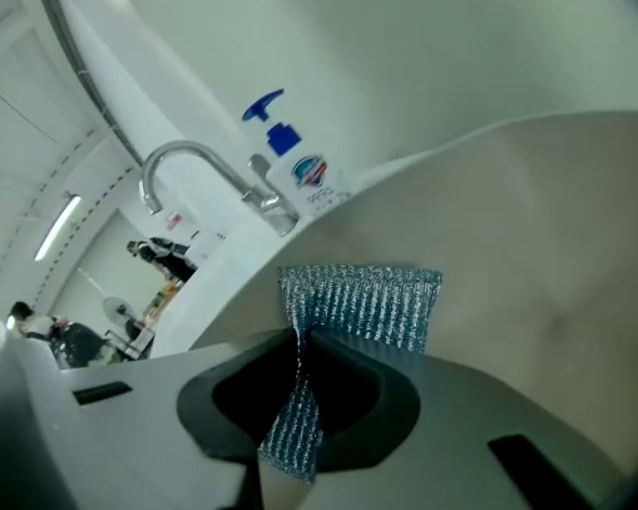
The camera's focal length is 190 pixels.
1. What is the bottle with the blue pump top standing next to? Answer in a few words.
The faucet
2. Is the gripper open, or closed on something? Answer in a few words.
Closed on a scrubber
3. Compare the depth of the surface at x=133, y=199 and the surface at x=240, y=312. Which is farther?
The surface at x=133, y=199 sits farther back.
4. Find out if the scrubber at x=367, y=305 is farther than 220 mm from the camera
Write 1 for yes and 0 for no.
0
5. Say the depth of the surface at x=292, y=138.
It's roughly 158 mm from the lens.
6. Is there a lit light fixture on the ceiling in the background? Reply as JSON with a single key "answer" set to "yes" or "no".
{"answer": "yes"}
